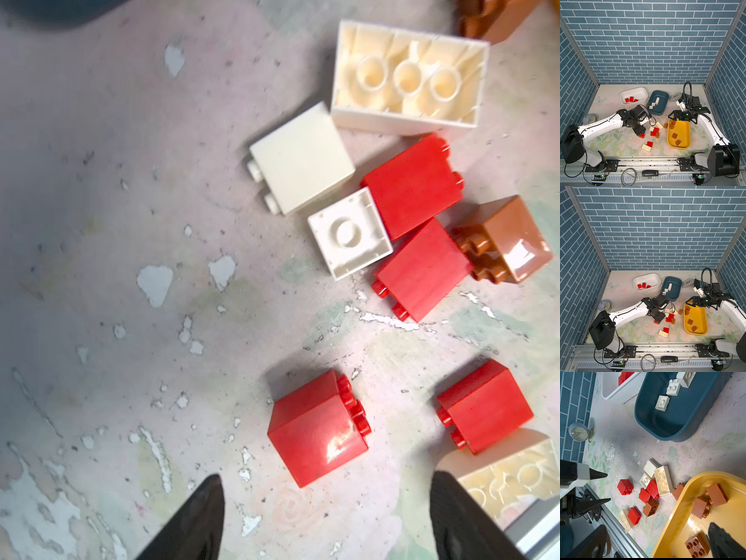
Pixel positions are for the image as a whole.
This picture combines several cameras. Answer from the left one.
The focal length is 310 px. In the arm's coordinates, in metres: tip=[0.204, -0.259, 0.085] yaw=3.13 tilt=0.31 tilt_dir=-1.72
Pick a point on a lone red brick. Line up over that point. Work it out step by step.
Lone red brick: at (316, 429)
Where the gripper would land: (319, 404)
Error right in the image ≈ -0.002 m
Error up in the image ≈ -0.012 m
Image right, in the arm's axes = (cos(yaw), sin(yaw)) = (cos(3.13), sin(3.13)) = (-1.000, 0.012)
Image up, in the arm's axes = (-sin(yaw), cos(yaw)) = (-0.012, -1.000)
Move = error right × image right + error up × image up = -0.002 × (-1.000, 0.012) + (-0.012) × (-0.012, -1.000) = (0.002, 0.012) m
New position = tip + move = (0.204, -0.259) + (0.002, 0.012) = (0.206, -0.247) m
Distance to move = √(0.002² + 0.012²) = 0.012 m
Already lined up (within 0.02 m)? 0.012 < 0.02, so yes
